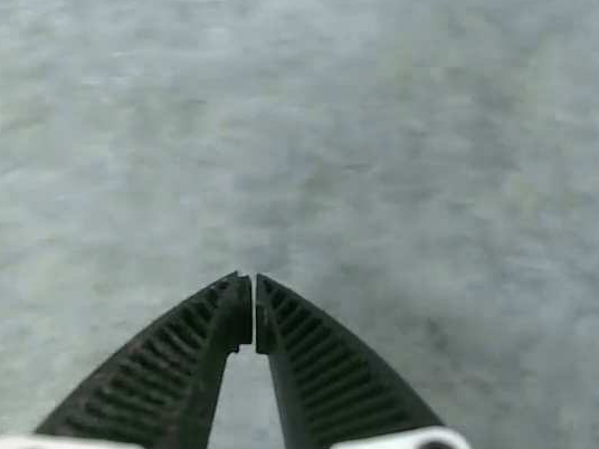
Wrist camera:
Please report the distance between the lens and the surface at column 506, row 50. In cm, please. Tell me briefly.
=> 15.5cm.
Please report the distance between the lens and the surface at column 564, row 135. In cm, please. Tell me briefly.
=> Roughly 15.5cm from the viewpoint.
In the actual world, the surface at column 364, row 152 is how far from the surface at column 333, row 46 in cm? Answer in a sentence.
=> That's roughly 3.3cm.
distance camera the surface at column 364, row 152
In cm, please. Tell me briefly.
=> Looks like 15.3cm.
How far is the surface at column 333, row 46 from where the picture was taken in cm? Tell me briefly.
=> 15.3cm.
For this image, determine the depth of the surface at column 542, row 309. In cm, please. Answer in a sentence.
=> It's roughly 15.4cm from the lens.
